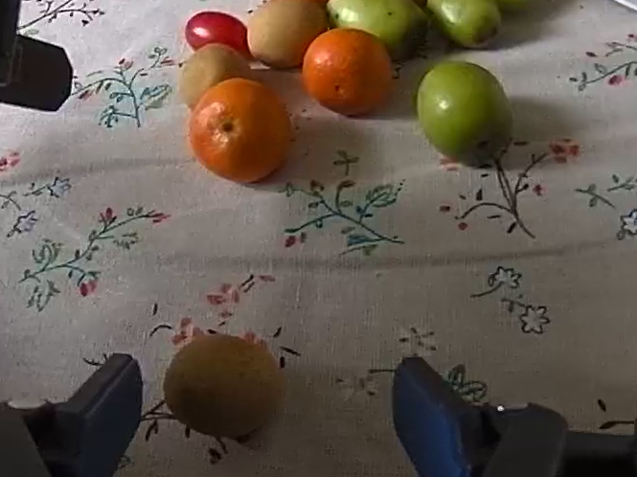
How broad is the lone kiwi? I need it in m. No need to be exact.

0.03

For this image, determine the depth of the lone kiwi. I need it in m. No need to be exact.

0.15

